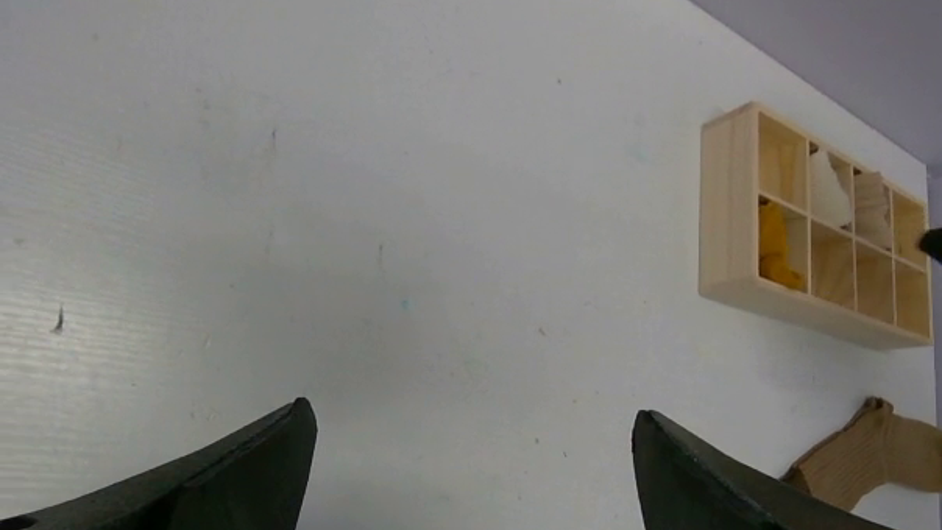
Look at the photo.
(1) Left or right: which way must the jaws travel to line up with the mustard sock at (774,251)? Return JSON.
Solution: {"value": "right"}
(2) Along the approach axis only, how far from the fingertips to the mustard sock at (774,251) (mm)? Return JSON.
Solution: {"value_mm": 303}
